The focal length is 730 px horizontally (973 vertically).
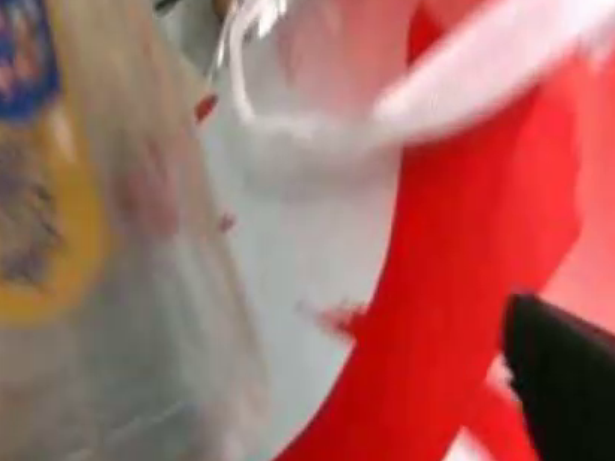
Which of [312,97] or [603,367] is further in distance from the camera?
[312,97]

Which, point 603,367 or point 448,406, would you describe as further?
point 448,406

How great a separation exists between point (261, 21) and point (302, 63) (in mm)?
25

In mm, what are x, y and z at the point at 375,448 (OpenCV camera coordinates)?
(25, 63, 282)

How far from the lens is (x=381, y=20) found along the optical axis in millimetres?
309

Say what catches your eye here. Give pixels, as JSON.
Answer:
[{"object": "clamshell box", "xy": [27, 273]}]

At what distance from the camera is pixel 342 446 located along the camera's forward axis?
0.288m

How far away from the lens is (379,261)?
0.280 meters

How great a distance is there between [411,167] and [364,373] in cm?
6.0

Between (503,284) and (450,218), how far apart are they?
25 millimetres

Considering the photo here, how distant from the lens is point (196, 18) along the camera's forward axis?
2108mm

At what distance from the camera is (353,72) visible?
1.010ft

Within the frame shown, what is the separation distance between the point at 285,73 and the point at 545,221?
117mm

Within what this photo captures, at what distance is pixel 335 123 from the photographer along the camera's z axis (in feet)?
0.894

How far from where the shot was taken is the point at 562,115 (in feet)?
0.859

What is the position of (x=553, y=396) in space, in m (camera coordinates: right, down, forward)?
(0.037, 0.020, 0.119)

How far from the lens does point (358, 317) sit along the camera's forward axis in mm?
281
